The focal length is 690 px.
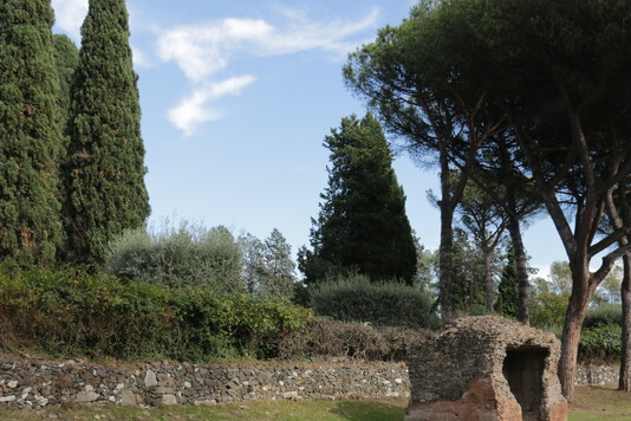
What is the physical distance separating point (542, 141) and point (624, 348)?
1068cm

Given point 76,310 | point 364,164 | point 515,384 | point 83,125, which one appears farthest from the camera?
point 364,164

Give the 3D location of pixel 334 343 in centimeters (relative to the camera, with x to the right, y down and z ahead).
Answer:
(66, 441, 2259)

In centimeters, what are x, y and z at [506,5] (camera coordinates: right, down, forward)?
(615, -658, 2194)

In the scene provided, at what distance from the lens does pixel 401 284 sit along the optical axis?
30937 millimetres

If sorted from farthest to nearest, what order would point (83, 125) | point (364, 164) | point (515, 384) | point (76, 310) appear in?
point (364, 164) > point (83, 125) > point (515, 384) > point (76, 310)

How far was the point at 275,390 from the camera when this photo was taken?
765 inches

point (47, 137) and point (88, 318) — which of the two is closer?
point (88, 318)

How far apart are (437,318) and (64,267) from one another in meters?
16.9

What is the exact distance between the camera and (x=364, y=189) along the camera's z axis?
38.4 m

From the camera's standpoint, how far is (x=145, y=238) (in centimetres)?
2235

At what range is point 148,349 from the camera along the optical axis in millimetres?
17017

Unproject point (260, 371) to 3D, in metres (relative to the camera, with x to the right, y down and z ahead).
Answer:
(-1.52, 4.52, 19.24)

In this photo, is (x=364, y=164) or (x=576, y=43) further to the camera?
(x=364, y=164)

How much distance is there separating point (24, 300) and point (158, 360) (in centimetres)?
369

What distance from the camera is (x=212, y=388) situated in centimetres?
1770

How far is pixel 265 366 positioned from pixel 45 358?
253 inches

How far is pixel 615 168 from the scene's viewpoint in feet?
81.5

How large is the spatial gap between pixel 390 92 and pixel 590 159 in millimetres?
9164

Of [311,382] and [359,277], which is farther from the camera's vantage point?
[359,277]

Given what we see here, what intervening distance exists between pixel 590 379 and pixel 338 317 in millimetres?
14380

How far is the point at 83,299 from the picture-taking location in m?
15.5

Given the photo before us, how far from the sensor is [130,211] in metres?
26.3
